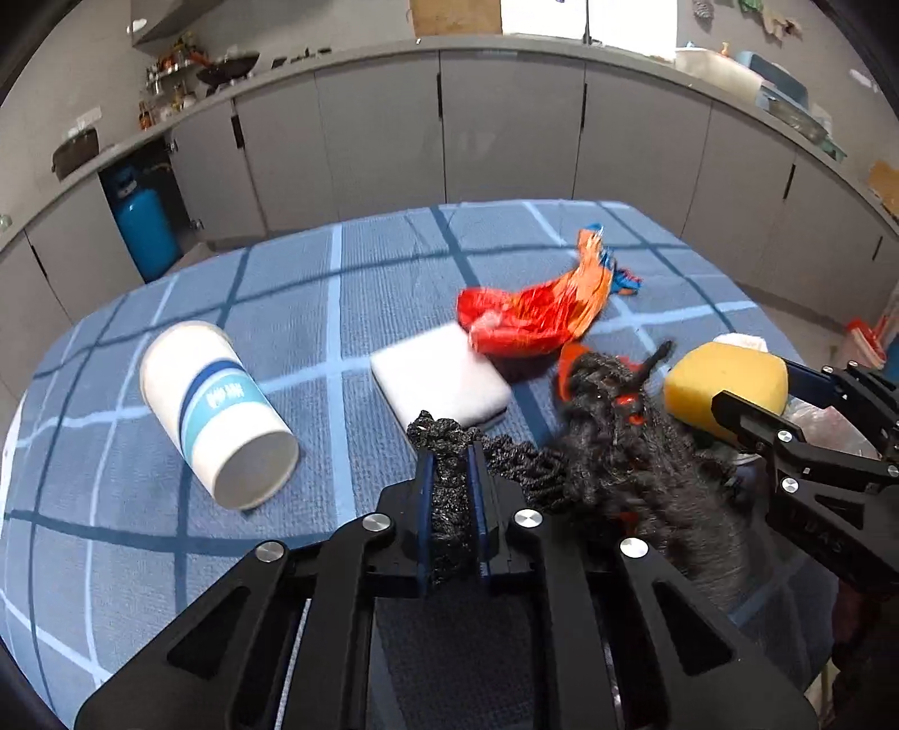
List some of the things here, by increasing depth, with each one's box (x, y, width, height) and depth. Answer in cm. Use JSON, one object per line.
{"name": "white paper cup", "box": [139, 321, 160, 188], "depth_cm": 13.4}
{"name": "white sponge", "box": [370, 322, 141, 108], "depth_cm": 17.0}
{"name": "red orange plastic wrapper", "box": [457, 226, 183, 131], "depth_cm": 18.6}

